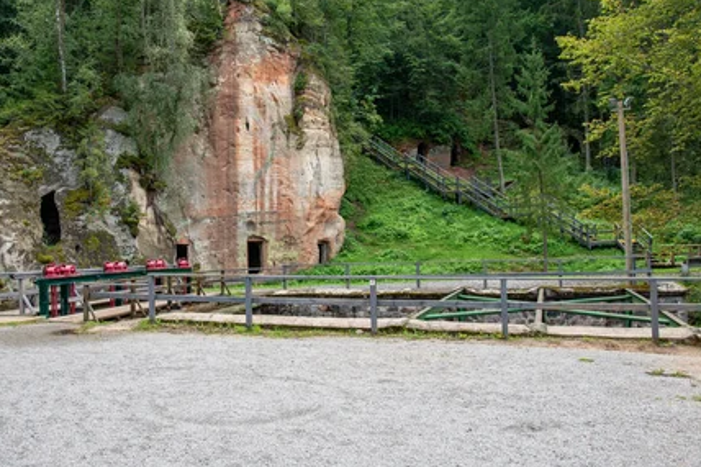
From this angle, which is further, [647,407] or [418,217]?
[418,217]

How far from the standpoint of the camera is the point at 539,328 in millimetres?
10622

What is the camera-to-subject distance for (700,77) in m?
15.1

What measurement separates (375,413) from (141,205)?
1901 cm

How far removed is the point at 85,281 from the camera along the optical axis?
42.3 feet

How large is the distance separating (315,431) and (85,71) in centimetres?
2204

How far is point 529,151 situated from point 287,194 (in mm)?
11717

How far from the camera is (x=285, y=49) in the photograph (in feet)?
90.2

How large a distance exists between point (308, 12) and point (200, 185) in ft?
39.8

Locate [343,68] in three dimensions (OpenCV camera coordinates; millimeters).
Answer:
(-479, -9599, 31075)

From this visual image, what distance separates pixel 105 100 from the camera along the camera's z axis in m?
23.2

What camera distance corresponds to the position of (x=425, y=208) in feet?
107

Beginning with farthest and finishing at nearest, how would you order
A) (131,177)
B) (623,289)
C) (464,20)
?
(464,20) > (131,177) > (623,289)

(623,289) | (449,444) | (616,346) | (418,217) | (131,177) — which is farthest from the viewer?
(418,217)

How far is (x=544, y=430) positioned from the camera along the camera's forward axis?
5376mm

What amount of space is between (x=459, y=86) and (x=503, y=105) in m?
4.05

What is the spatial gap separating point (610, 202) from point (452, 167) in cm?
2186

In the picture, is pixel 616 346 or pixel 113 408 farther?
pixel 616 346

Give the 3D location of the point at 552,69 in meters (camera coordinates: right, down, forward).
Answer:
(16.38, -13.41, 45.30)

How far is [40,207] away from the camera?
1995 cm

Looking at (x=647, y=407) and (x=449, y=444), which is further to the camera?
(x=647, y=407)

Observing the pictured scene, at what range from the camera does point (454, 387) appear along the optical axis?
6908mm

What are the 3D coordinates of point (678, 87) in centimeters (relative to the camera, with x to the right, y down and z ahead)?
(945, -424, 1640)
